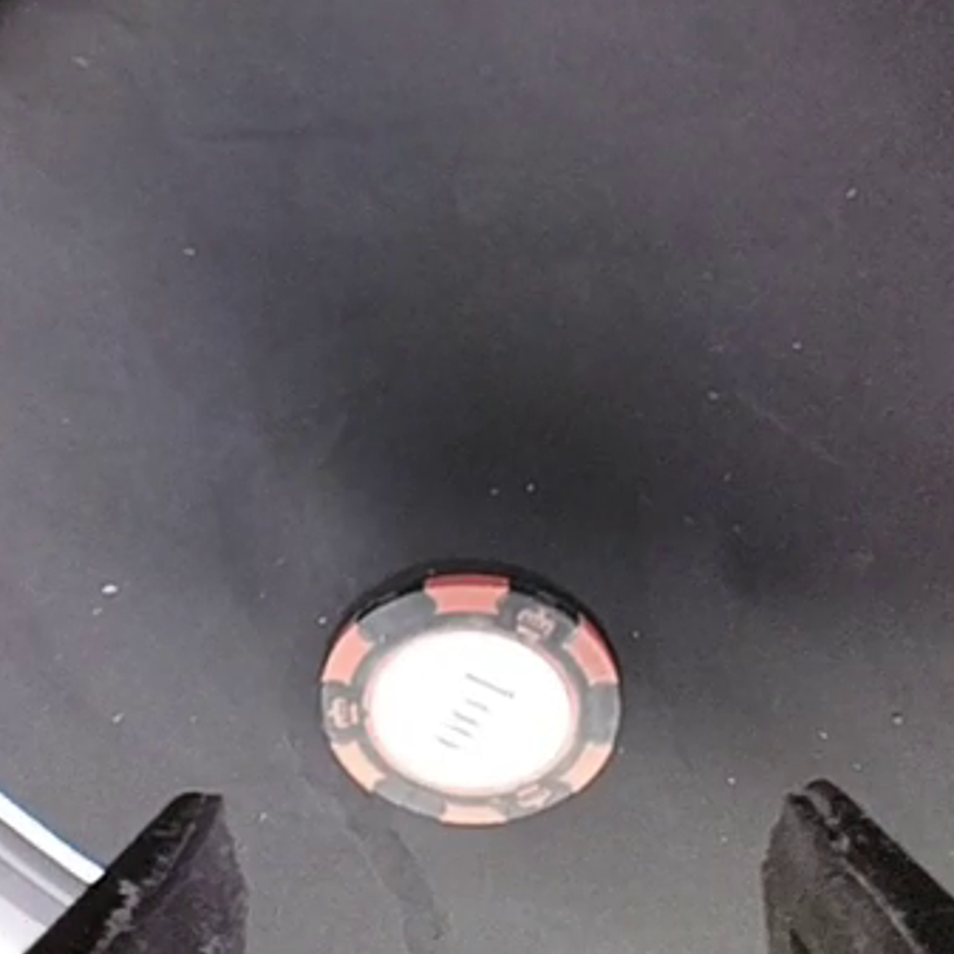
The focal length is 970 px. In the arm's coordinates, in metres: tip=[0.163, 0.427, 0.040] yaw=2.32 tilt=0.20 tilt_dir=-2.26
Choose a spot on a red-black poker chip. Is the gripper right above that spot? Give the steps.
Red-black poker chip: at (471, 689)
Spot straight below the gripper: (509, 701)
Error right in the picture ≈ -0.005 m
Error up in the picture ≈ 0.002 m
Picture right, in the arm's axes = (cos(yaw), sin(yaw)) = (cos(2.32), sin(2.32)) = (-0.681, 0.732)
Picture up, in the arm's axes = (-sin(yaw), cos(yaw)) = (-0.732, -0.681)
Move = error right × picture right + error up × picture up = -0.005 × (-0.681, 0.732) + 0.002 × (-0.732, -0.681) = (0.002, -0.005) m
Target = tip + move = (0.163, 0.427) + (0.002, -0.005) = (0.165, 0.422) m
Length of the move = √(0.002² + (-0.005)²) = 0.005 m
Lined up (within 0.02 m)? 0.005 < 0.02, so yes
